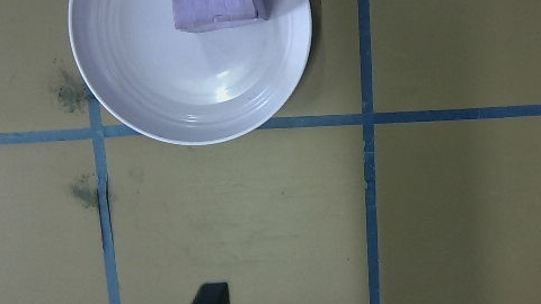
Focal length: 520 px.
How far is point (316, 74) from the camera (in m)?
0.46
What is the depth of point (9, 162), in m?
0.47
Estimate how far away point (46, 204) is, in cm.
47.3
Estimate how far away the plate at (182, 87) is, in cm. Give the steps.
True span ≈ 19.9 cm
Edge pixels: (69, 22), (310, 22)
Apparent span = 310 - 69 = 241 px
Depth = focal length · true span / apparent span = 520 · 19.9 / 241 = 42.9 cm
